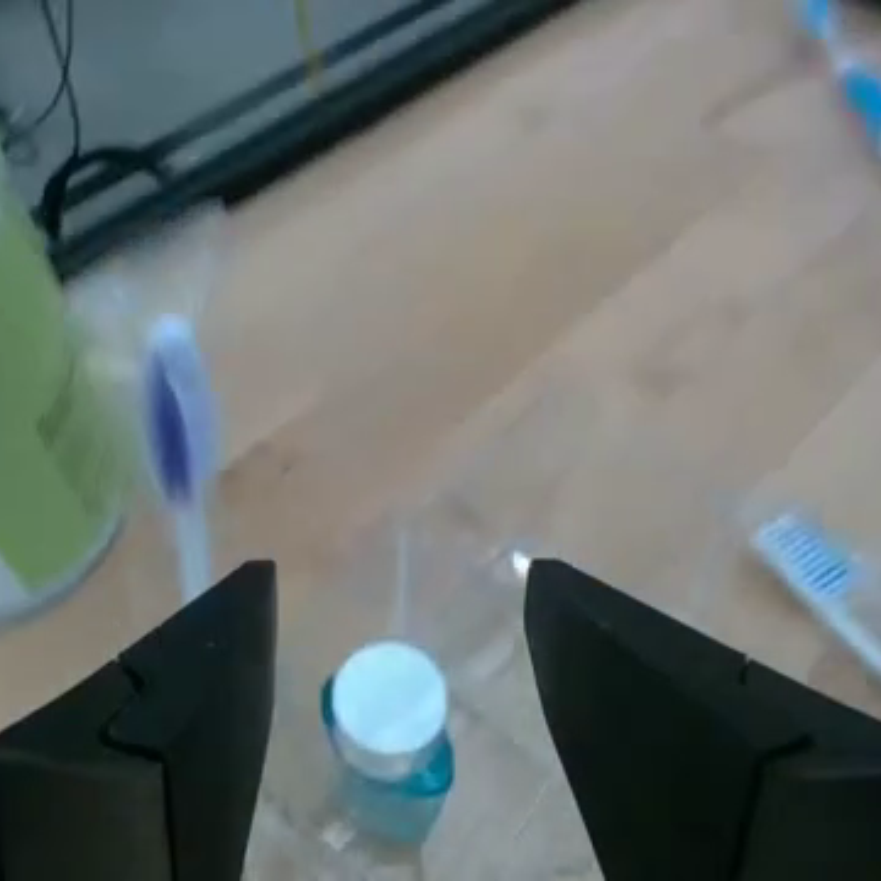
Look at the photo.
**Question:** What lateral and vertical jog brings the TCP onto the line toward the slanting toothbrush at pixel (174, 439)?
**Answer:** Left 0.035 m, up 0.011 m

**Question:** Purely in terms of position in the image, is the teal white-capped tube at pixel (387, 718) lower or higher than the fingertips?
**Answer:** Lower

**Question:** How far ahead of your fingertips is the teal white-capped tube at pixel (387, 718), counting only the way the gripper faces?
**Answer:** 0.032 m

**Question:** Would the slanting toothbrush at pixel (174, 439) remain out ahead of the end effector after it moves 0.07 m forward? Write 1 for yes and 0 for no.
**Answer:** 0

